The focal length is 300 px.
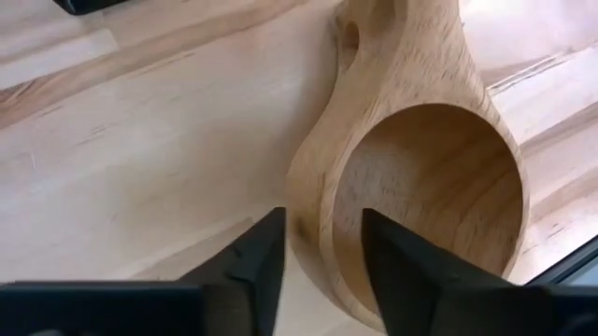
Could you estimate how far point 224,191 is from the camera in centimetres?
15.0

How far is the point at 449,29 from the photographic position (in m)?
0.104

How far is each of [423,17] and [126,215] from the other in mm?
146

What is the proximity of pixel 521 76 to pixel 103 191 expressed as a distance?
254 millimetres

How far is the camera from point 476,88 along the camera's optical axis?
109 millimetres

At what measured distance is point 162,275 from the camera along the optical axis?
0.475 ft

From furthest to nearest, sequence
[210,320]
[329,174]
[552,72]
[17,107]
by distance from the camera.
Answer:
[552,72], [17,107], [329,174], [210,320]

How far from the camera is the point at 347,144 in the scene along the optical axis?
9.8cm

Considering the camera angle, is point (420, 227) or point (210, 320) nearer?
point (210, 320)

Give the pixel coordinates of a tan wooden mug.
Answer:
[420, 168]

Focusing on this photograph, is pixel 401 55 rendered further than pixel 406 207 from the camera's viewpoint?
No

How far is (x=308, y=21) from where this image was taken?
0.503ft

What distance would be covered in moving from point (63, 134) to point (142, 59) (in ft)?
0.152

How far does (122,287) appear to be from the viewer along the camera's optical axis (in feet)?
0.115

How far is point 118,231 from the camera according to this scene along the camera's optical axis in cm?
13.7

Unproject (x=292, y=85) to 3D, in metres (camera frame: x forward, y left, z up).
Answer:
(0.154, 0.004, 0.043)

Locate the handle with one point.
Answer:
[360,37]

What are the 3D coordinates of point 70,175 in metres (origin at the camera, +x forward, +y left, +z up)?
(0.129, 0.100, -0.002)
